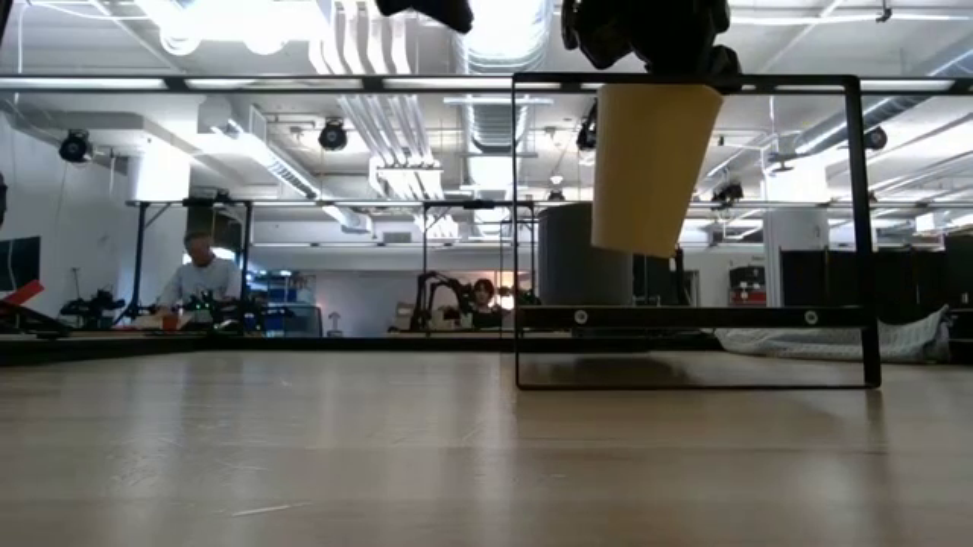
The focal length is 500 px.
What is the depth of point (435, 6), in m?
0.419
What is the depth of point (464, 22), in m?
0.421
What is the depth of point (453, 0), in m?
0.397
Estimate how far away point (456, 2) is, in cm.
39.8
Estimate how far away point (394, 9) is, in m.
0.489
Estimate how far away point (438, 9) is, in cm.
41.9
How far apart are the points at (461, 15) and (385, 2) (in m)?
0.104
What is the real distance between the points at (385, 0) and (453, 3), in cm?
10.0
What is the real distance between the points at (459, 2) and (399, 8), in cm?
12.1
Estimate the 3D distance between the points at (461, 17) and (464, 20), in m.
0.018
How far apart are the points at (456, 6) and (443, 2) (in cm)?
1.1
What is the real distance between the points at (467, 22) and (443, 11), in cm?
2.2
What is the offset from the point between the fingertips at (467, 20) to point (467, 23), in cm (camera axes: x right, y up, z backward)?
0.0, 0.1, -0.7
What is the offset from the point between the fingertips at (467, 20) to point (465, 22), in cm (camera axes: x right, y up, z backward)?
-0.2, 0.2, -0.7
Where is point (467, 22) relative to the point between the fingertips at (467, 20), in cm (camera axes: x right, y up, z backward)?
0.0, 0.2, -0.7
